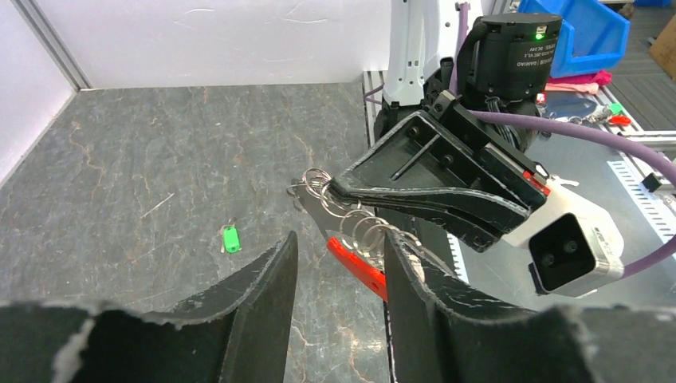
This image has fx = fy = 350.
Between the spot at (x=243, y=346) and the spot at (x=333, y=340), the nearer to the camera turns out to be the spot at (x=243, y=346).
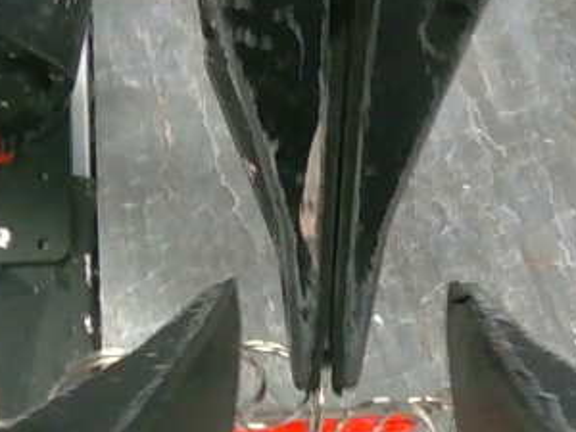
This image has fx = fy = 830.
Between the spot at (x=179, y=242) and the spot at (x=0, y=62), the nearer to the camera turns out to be the spot at (x=0, y=62).
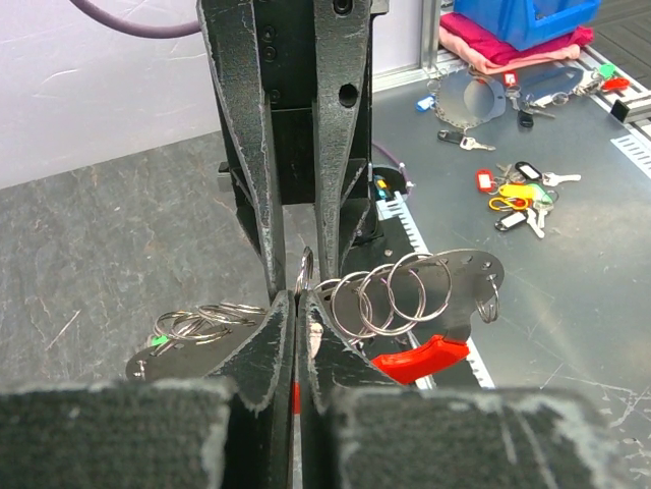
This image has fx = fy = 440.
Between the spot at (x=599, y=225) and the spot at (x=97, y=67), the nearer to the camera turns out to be the spot at (x=599, y=225).
